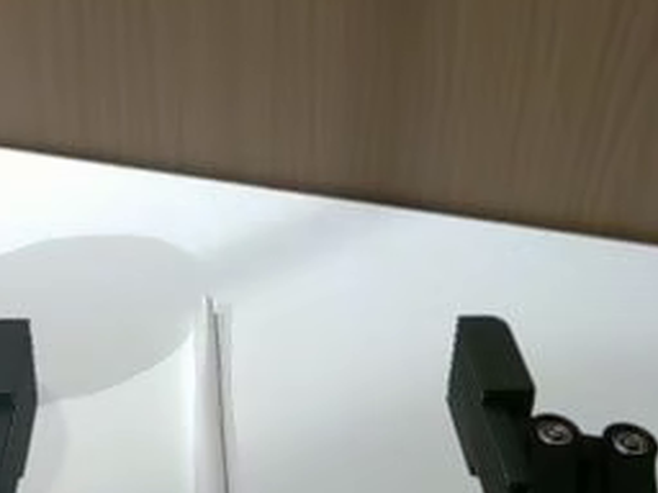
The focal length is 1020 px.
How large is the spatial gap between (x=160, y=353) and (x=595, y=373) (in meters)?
0.145

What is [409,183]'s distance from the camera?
42.7 cm

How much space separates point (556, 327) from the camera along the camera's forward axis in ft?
1.236

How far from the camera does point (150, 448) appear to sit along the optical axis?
315 millimetres

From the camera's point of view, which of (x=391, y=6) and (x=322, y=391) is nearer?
(x=322, y=391)

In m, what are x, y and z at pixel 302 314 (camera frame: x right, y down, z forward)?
(-0.011, 0.024, 0.373)

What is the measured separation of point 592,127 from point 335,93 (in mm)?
98

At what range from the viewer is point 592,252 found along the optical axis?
1.356ft

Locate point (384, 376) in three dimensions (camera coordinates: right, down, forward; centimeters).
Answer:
(1.7, 4.2, 35.0)

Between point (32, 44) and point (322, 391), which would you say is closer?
point (322, 391)

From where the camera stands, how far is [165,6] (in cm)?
40.1

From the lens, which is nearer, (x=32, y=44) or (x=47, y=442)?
(x=47, y=442)

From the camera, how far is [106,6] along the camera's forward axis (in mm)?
407

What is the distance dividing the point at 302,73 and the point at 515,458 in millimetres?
271

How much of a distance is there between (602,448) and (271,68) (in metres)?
0.279

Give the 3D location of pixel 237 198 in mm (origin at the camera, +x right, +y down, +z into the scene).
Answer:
(-39, -20, 433)

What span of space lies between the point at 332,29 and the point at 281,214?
80 millimetres

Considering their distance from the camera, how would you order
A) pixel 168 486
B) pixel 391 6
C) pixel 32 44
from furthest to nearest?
pixel 32 44 → pixel 391 6 → pixel 168 486

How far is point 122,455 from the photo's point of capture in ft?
1.019

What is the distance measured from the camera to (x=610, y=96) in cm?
38.8

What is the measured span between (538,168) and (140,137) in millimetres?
167

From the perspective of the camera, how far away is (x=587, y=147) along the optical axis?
0.402 meters

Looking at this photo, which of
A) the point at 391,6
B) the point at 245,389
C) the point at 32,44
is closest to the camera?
the point at 245,389
